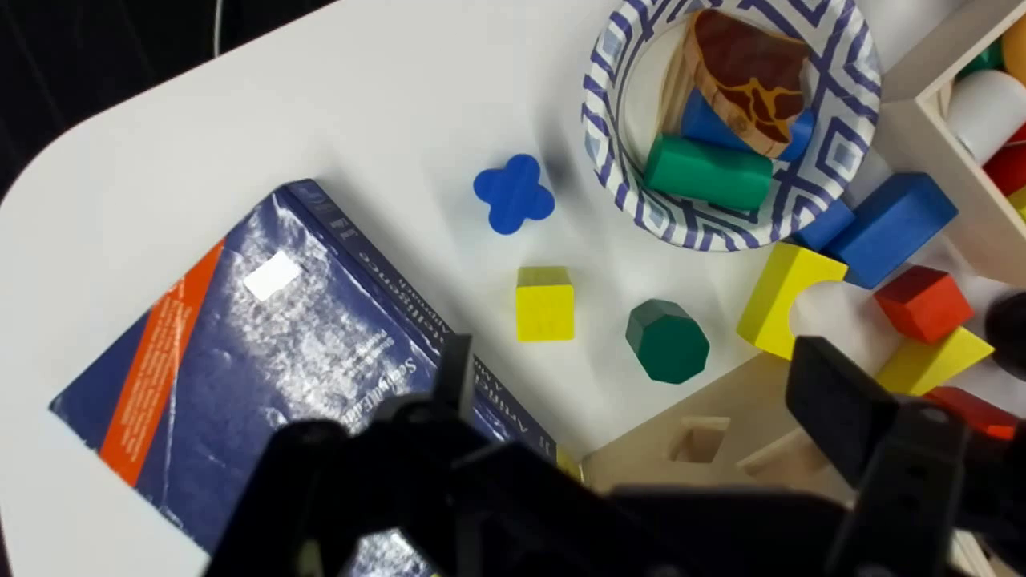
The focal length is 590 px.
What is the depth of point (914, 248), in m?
0.32
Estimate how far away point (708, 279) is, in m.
0.36
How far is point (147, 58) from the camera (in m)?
1.07
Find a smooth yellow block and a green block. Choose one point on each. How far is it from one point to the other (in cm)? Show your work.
Smooth yellow block: at (543, 281), depth ≈ 31.5 cm
Green block: at (700, 171), depth ≈ 30.9 cm
Difference across the image ≈ 10.1 cm
Depth difference = 31.5 - 30.9 = 0.6 cm
Distance = sqrt(difference across the image^2 + depth difference^2) = sqrt(10.1^2 + 0.6^2) = 10.1 cm
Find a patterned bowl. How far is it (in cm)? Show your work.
Position in the image: (696, 225)
Edges: (584, 125), (875, 125)
Size in pixels = 875 - 584 = 291 px
True size ≈ 15.0 cm
Distance = focal length * true size / size in pixels = 590 * 15.0 / 291 = 30.4 cm
